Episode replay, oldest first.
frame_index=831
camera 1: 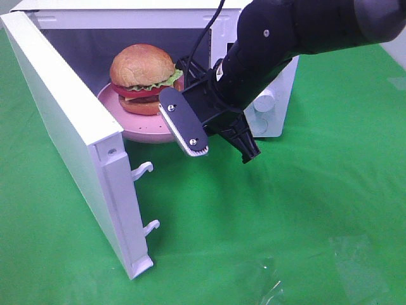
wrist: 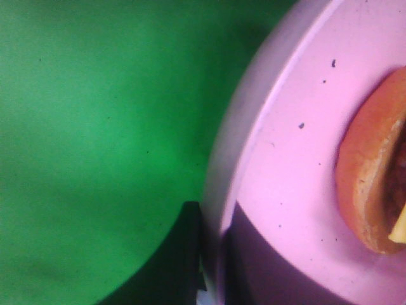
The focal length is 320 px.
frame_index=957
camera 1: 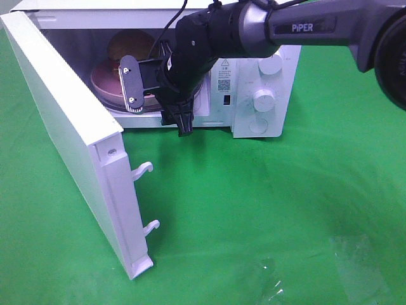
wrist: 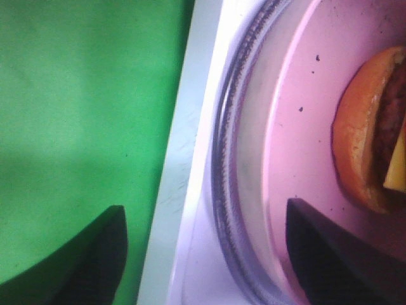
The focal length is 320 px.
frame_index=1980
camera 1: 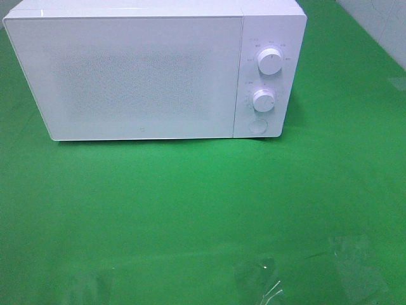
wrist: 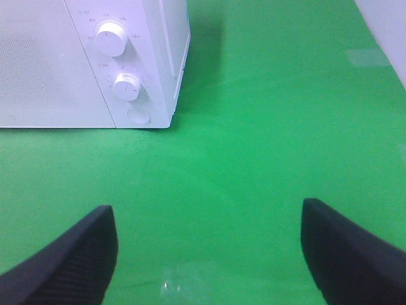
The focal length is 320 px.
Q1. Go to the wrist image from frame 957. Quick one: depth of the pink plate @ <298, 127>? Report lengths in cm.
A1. The pink plate @ <298, 127> has a depth from the camera of 18.4 cm.

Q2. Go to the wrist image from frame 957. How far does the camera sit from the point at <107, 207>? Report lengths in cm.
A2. The distance from the camera to the point at <107, 207> is 10.4 cm.

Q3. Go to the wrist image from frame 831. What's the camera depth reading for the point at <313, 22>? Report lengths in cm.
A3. The range from the camera to the point at <313, 22> is 8.0 cm.

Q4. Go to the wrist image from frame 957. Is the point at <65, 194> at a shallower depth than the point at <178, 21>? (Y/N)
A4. Y

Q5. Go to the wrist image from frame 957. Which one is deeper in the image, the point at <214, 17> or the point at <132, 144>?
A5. From the camera's viewpoint, the farther of the point at <132, 144> and the point at <214, 17> is the point at <132, 144>.

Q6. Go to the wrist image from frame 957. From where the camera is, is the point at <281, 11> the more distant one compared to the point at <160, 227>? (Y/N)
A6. N

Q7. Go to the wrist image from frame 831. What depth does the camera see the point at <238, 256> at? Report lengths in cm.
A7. The estimated depth of the point at <238, 256> from the camera is 7.9 cm.

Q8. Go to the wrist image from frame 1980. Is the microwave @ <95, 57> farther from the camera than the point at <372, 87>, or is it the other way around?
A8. Of the microwave @ <95, 57> and the point at <372, 87>, the more remote from the camera is the point at <372, 87>.

